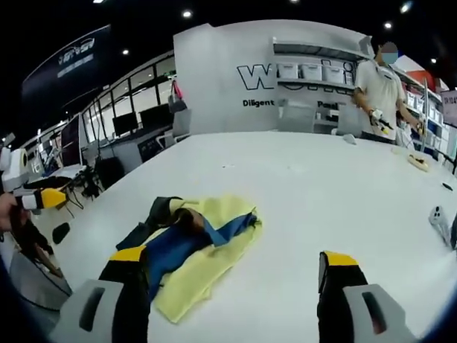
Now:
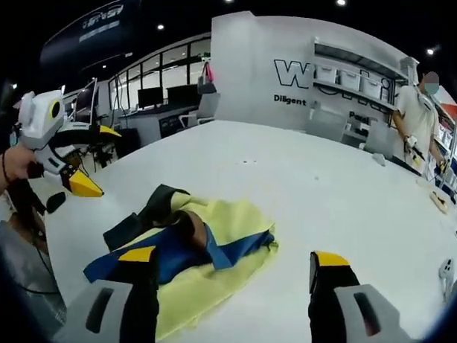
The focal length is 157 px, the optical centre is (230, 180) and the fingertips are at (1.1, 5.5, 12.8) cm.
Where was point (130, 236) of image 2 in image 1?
[140, 240]
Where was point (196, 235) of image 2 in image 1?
[196, 224]
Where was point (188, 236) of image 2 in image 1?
[190, 227]
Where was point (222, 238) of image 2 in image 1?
[216, 224]
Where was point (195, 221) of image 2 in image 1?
[193, 213]
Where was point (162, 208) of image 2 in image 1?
[163, 213]
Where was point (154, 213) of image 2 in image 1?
[157, 218]
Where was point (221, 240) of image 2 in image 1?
[215, 226]
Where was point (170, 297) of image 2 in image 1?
[184, 277]
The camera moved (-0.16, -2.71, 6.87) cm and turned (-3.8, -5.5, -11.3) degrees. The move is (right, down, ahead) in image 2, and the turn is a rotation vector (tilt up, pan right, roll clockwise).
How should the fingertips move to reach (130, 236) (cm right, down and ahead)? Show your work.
Same point in image 1: (140, 240)
Lens distortion: too large to triangulate
Depth by eye: about 19.9 cm
Right of the camera: about -15.8 cm
Down from the camera: about 8.9 cm
From the fingertips = (right, down, depth) - fingertips = (-15.8, 8.9, 19.9) - (1.1, 5.5, 12.8) = (-16.9, 3.4, 7.1) cm
Between the fingers? no
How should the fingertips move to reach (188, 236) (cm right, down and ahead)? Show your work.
Same point in image 1: (190, 227)
Lens distortion: small
With the camera's turn undone = (190, 227) rotated by (3.8, 5.5, 11.3) degrees = (199, 208)
Shift in y = 208 - 236 = -28 px
Pixels from centre = 208 - 180 = 28 px
Depth = (focal length * move down - pixels from centre * move ahead) / shift = (157 * (-2.71) - 28 * 6.87) / (-28) = (-425.47 - 192.36) / (-28) = -617.83 / (-28) = 22.1 cm
Right of the camera: about -6.3 cm
Down from the camera: about 8.4 cm
From the fingertips = (right, down, depth) - fingertips = (-6.3, 8.4, 22.1) - (1.1, 5.5, 12.8) = (-7.4, 2.9, 9.3) cm
Between the fingers? no
